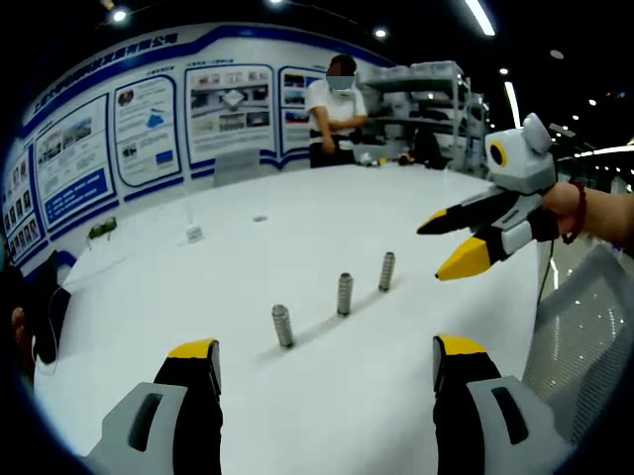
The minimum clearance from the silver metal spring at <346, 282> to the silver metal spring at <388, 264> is 64 mm.
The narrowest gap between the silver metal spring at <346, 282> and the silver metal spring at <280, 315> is 63 mm.
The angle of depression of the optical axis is 27 deg.
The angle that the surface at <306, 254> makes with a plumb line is 90 deg.
